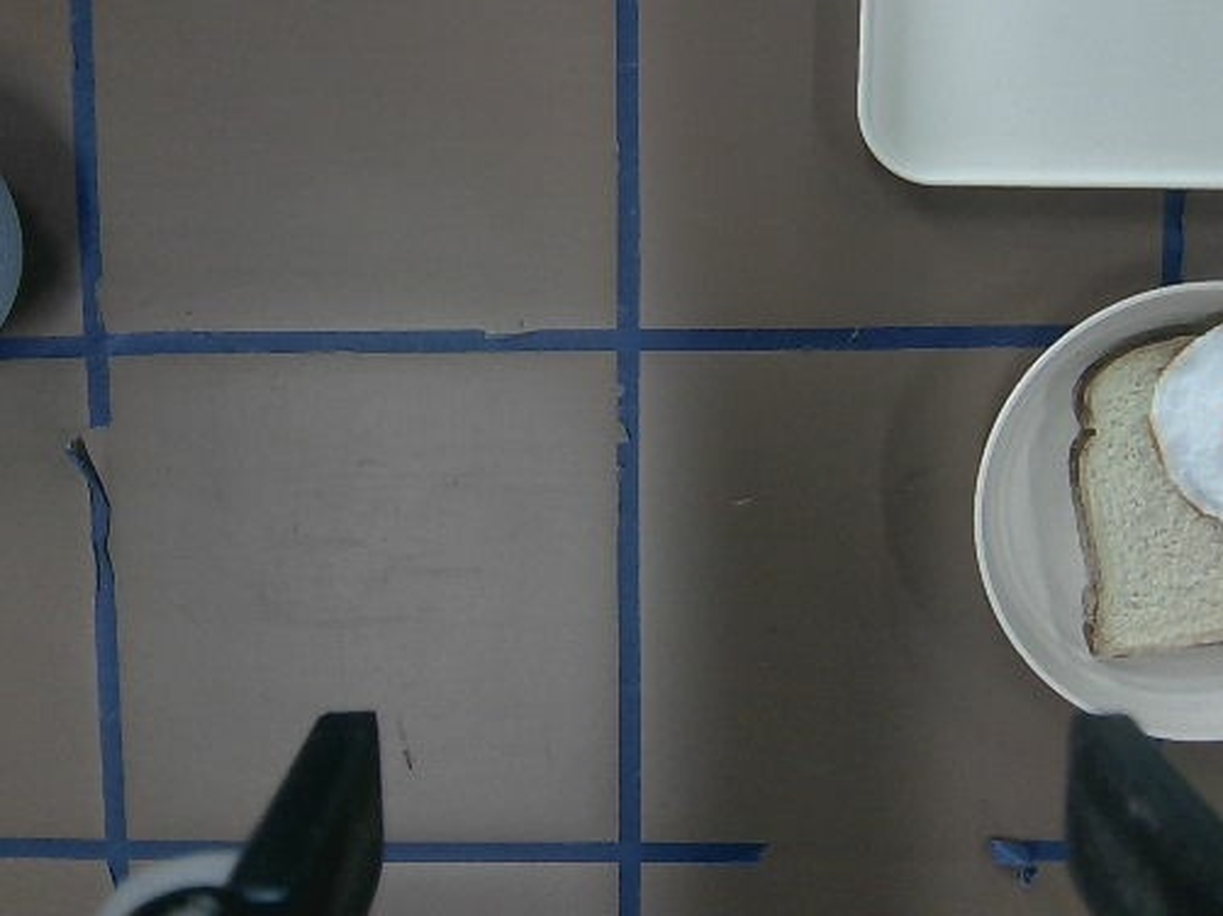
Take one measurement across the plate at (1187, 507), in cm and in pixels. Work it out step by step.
True size: about 19.7 cm
Opposite edges: (1187, 283), (1187, 739)
Apparent size = 739 - 283 = 456 px
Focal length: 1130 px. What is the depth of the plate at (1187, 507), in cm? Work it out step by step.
Depth = focal length * true size / apparent size = 1130 * 19.7 / 456 = 48.8 cm
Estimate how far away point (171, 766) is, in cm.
52.0
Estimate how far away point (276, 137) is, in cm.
49.8
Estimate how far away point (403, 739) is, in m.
0.52
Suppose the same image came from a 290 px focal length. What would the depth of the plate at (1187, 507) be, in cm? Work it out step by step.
Depth = focal length * true size / apparent size = 290 * 19.7 / 456 = 12.5 cm
